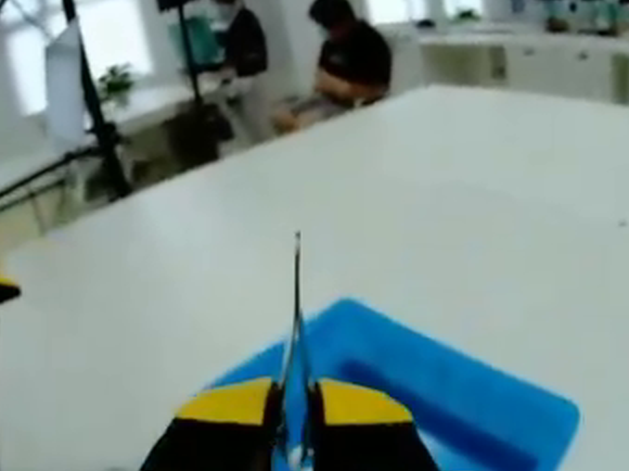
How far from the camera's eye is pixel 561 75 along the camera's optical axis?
189.6cm

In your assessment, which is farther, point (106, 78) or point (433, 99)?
point (106, 78)

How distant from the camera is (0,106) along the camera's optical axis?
2.534 metres

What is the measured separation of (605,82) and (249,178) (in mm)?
2225

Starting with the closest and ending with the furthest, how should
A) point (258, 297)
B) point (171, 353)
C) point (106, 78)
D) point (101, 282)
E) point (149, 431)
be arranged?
point (149, 431), point (171, 353), point (258, 297), point (101, 282), point (106, 78)

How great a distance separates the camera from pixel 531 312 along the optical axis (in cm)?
27.5

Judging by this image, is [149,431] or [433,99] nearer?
[149,431]

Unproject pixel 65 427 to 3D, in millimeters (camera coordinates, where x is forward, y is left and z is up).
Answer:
(233, 186, -156)

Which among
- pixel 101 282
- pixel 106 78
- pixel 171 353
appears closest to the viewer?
pixel 171 353

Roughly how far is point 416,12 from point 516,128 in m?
4.873

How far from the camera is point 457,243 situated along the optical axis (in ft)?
1.240

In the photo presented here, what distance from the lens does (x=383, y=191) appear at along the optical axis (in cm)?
50.8

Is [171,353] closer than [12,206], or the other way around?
[171,353]

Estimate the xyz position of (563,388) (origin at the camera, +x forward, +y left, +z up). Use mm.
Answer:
(208, -164, -106)

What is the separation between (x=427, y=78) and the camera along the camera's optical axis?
2.709m

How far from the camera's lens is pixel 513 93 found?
2.874 ft

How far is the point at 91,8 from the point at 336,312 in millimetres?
3845

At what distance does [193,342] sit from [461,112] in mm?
728

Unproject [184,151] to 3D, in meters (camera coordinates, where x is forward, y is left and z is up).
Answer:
(2.439, 0.854, 0.545)

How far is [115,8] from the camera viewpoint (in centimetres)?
285.5

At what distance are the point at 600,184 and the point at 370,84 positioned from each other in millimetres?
1598

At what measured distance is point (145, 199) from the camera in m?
0.641

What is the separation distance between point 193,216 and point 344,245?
0.805ft
